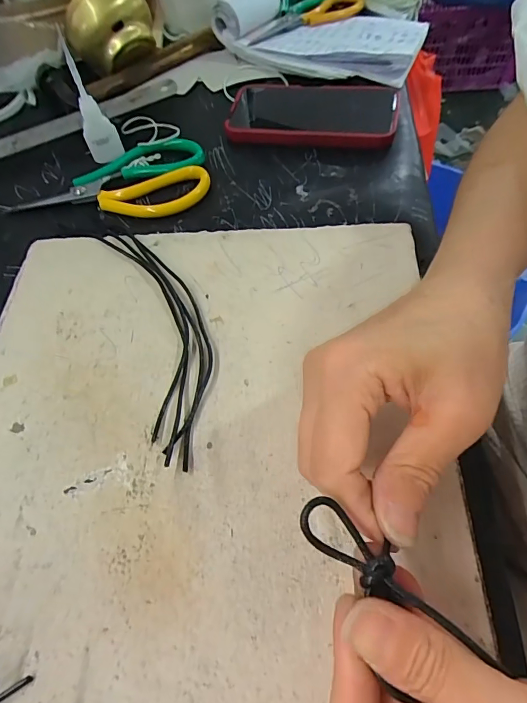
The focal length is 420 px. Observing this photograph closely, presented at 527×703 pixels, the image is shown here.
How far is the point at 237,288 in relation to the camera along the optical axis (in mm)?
296

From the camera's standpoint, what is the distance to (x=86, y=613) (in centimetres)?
19.9

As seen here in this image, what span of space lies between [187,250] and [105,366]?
109 mm

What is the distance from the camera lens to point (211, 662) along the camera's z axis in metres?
0.185

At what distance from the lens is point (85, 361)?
0.904 ft

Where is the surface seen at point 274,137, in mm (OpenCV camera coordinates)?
(11, -210, 420)

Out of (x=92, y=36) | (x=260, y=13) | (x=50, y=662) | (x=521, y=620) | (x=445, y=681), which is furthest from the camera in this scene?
(x=260, y=13)

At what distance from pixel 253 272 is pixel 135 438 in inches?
5.58

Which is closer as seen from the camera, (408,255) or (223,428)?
(223,428)

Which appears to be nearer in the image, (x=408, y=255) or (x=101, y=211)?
(x=408, y=255)

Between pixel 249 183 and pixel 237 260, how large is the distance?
124mm

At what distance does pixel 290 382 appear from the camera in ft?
0.839

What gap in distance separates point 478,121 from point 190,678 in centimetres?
216.6

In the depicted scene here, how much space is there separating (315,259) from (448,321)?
161 millimetres

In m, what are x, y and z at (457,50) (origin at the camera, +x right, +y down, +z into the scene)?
(0.828, -1.281, 1.842)

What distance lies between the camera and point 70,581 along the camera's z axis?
8.16 inches

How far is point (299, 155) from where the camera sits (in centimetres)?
41.4

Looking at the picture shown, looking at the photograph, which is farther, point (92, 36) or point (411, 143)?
point (92, 36)

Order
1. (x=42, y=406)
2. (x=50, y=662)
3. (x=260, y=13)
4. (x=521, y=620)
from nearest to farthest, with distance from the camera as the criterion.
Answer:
(x=50, y=662)
(x=42, y=406)
(x=521, y=620)
(x=260, y=13)

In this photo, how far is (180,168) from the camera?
1.302ft

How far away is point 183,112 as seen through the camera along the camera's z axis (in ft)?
1.517

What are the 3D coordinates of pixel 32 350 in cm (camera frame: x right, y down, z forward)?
(-15.8, 0.0, 28.3)

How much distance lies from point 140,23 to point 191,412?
1.487ft
